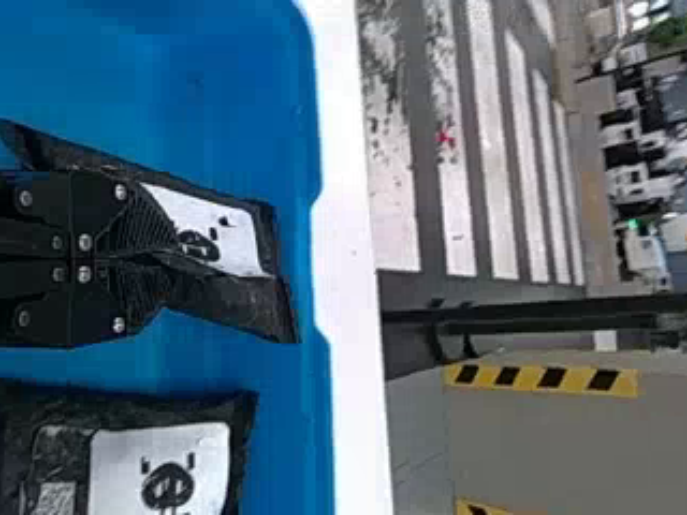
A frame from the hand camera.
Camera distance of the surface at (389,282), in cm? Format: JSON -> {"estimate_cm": 200}
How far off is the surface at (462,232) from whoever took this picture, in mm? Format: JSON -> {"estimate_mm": 2735}
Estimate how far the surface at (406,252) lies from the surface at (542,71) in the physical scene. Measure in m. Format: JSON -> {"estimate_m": 3.83}
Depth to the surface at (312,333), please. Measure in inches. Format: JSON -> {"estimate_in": 10}
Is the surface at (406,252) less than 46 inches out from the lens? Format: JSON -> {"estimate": false}
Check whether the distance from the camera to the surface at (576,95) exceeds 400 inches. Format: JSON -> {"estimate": false}
